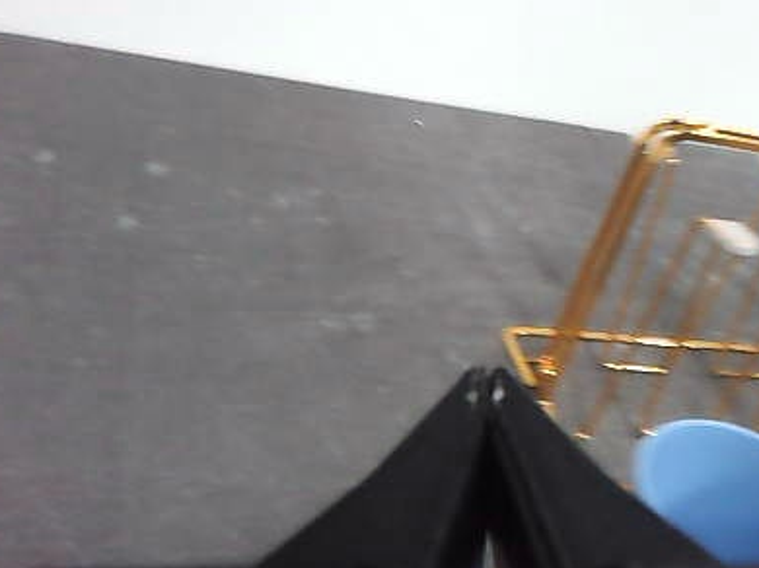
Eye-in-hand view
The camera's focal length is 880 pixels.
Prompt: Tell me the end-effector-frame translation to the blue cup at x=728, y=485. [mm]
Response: right by 91mm; down by 137mm; forward by 160mm

